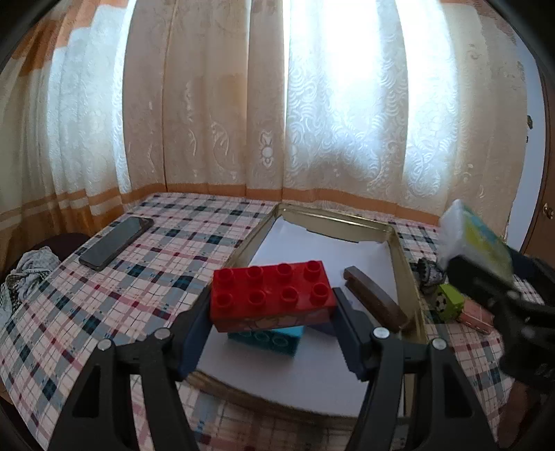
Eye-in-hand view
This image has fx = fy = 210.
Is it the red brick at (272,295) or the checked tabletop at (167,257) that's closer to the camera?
The red brick.
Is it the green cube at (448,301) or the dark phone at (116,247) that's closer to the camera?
The green cube.
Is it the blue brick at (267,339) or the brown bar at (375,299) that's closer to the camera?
The blue brick.
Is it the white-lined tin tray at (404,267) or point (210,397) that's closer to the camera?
Point (210,397).
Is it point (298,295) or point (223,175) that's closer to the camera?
Point (298,295).
